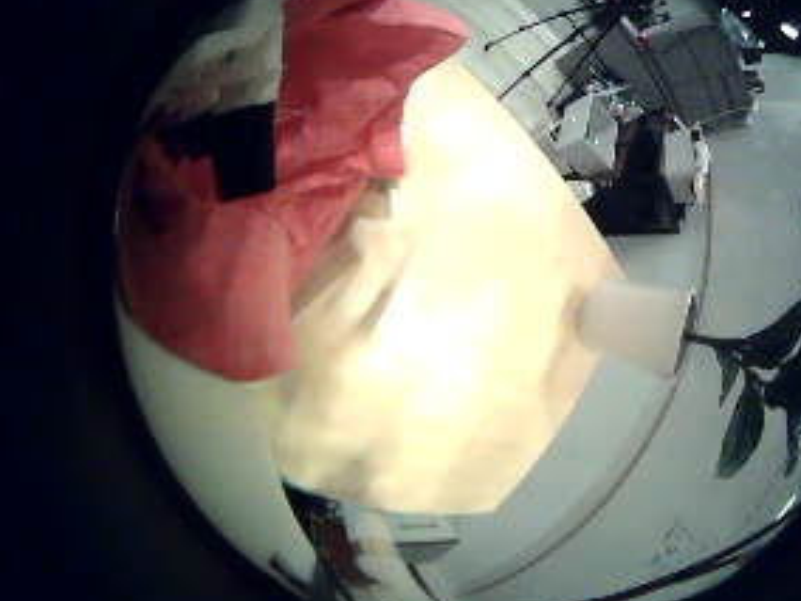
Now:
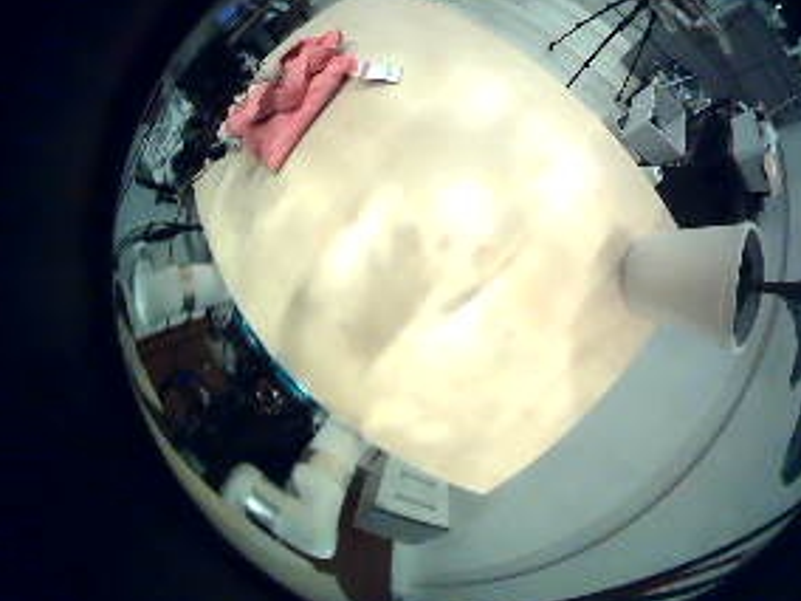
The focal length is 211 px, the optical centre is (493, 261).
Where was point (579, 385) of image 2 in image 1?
[549, 411]
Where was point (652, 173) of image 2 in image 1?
[584, 191]
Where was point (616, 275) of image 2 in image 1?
[573, 322]
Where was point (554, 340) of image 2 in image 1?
[528, 388]
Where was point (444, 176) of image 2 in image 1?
[413, 270]
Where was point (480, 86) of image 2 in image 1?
[444, 140]
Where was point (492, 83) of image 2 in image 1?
[457, 136]
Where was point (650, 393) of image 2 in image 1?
[596, 385]
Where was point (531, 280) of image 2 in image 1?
[507, 351]
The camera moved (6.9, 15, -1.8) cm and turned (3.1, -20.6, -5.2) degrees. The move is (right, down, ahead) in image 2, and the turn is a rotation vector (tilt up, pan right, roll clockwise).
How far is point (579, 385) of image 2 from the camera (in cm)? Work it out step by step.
In image 1: (549, 411)
Lens distortion: too large to triangulate
Depth by eye ≈ 35.3 cm
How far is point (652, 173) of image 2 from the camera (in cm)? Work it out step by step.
In image 1: (584, 191)
Lens distortion: too large to triangulate
Depth by eye ≈ 77.5 cm
